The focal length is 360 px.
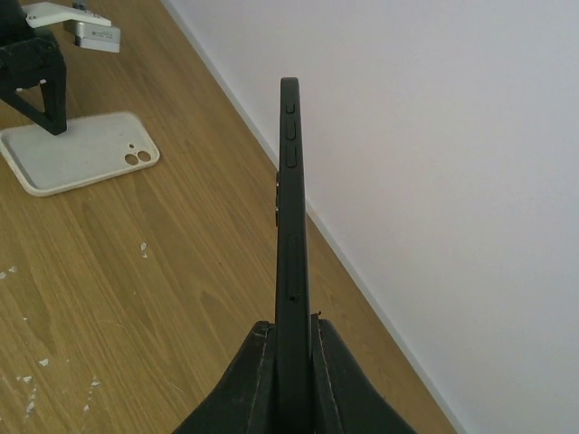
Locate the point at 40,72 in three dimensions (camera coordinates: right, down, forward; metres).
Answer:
(-0.231, -0.134, 0.322)

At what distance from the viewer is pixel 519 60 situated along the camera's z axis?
1.173ft

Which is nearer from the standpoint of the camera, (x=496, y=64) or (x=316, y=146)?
(x=496, y=64)

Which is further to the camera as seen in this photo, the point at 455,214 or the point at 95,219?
the point at 455,214

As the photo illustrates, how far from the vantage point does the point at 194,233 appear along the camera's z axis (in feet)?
1.411

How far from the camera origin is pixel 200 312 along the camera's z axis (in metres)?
0.386

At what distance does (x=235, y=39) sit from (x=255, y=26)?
5.1cm

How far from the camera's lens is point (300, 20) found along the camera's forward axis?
0.498 metres

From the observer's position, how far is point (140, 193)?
1.362ft

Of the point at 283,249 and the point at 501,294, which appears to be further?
the point at 501,294

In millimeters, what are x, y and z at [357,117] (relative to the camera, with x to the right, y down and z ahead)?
(93, -140, 493)

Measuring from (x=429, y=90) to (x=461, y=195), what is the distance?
134 millimetres

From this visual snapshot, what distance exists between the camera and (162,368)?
33.7cm

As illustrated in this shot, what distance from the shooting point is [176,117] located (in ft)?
1.662

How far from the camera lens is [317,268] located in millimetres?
518

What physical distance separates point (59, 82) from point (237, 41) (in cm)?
32.1

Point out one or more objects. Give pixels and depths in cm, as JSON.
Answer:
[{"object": "wall", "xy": [434, 136], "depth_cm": 43.5}, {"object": "phone", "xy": [289, 225], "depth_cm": 9.6}]

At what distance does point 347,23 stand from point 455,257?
13.30 inches
